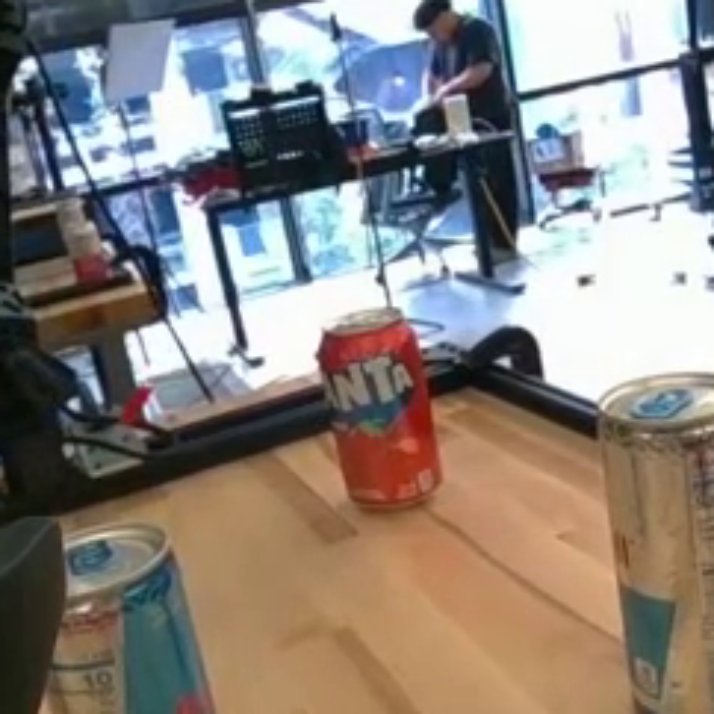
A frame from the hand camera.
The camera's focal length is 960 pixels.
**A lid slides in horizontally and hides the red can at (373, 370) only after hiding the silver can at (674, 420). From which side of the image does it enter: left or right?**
right

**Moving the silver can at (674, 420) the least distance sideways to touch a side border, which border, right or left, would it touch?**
right

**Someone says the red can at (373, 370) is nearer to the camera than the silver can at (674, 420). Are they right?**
no

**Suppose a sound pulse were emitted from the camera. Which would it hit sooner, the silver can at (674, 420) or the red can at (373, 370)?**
the silver can

